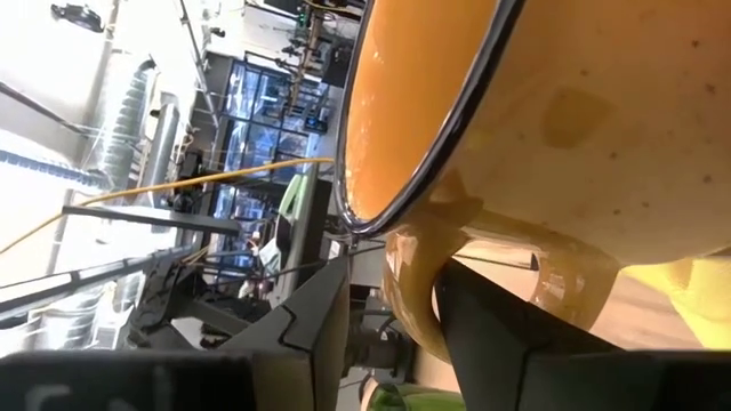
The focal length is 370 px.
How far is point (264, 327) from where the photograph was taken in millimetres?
65

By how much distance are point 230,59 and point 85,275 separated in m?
3.049

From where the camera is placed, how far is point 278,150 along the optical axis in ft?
16.488

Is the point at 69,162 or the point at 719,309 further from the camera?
the point at 69,162

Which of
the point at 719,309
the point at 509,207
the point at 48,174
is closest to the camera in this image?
the point at 509,207

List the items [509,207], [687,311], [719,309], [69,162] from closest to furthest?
1. [509,207]
2. [719,309]
3. [687,311]
4. [69,162]

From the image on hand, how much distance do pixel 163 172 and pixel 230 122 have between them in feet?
3.414

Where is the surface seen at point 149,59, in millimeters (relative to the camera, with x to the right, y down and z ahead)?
(-2456, -1709, 4233)

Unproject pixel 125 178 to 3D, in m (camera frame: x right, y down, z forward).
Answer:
(-2.679, -0.333, 4.154)

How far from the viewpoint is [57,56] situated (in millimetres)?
3363

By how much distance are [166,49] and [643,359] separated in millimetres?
5339

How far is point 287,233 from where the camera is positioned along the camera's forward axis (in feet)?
3.401

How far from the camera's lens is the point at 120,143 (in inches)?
159.88

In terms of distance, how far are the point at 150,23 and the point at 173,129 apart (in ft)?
3.952

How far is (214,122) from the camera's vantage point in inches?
190.32

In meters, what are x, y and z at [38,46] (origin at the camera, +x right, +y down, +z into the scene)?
(-2.789, -1.395, 3.165)

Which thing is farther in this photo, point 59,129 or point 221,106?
point 221,106

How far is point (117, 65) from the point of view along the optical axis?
394.1 cm

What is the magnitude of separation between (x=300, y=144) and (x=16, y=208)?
3.018 meters

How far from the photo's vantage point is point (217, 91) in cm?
478.4

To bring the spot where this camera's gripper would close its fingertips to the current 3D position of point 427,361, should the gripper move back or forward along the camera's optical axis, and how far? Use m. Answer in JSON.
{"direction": "forward", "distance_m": 0.406}

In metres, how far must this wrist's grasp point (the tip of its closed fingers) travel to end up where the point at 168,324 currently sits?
0.468

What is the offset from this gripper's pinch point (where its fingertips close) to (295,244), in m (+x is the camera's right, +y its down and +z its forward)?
(-0.186, 0.078, 0.863)

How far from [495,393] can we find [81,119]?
479.0 centimetres

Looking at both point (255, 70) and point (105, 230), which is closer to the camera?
point (105, 230)

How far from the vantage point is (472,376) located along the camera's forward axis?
0.082 meters

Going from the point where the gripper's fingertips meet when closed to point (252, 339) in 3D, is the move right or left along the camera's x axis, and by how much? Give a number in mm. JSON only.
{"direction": "left", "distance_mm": 28}
